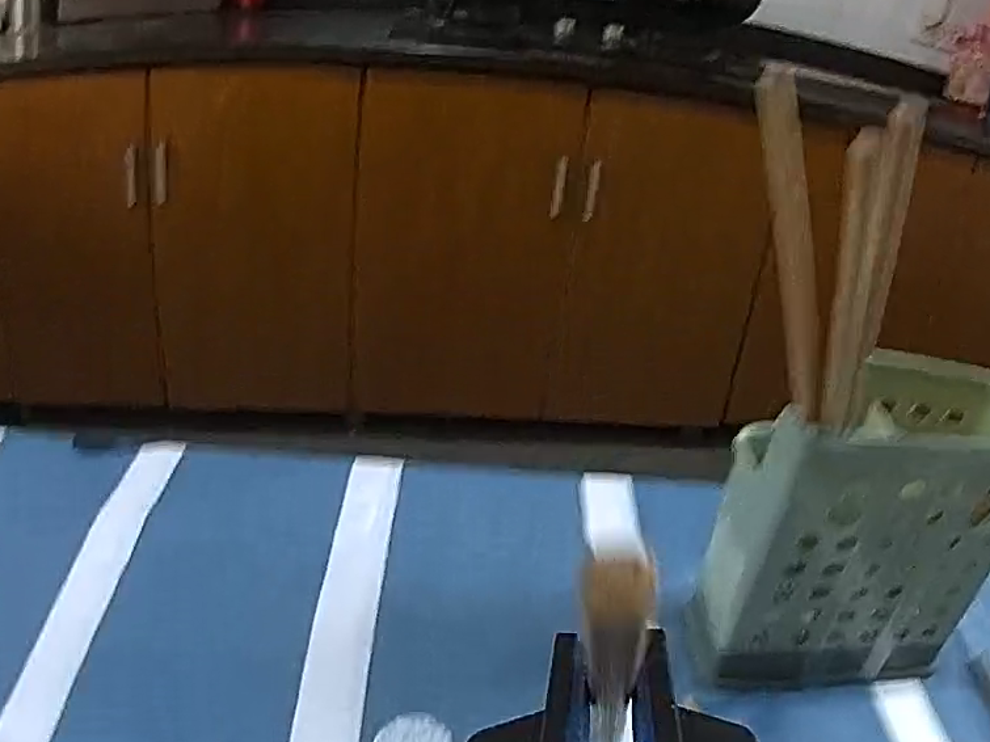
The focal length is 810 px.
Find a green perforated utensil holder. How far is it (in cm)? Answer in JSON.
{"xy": [850, 546], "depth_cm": 32.0}
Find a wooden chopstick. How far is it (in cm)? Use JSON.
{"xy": [799, 303], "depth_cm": 24.4}
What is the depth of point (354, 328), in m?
1.442
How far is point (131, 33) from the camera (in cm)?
119.4
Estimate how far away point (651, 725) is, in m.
0.098
